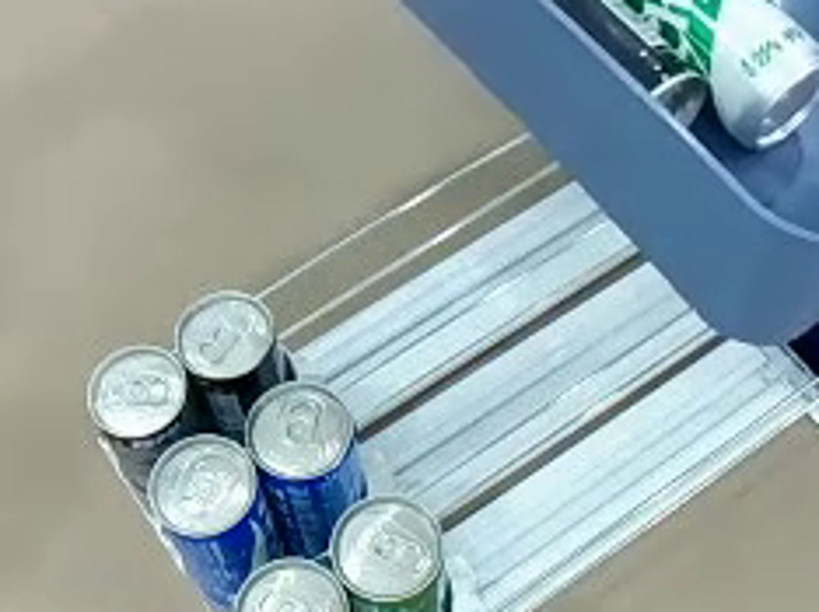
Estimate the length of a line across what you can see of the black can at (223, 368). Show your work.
Physical size ≈ 4.6 cm
Edge pixels: (193, 381), (277, 346)
Size in the image = √((277 − 193)² + (381 − 346)²) = 91 px
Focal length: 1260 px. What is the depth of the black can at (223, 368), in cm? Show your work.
Distance from the camera = focal length × physical size ÷ size in the image = 1260 × 4.6 ÷ 91 = 63.7 cm
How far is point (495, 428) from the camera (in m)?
0.743
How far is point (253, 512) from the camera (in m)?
0.580
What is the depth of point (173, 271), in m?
0.798
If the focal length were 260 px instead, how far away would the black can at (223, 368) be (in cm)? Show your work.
Distance from the camera = focal length × physical size ÷ size in the image = 260 × 4.6 ÷ 91 = 13.1 cm
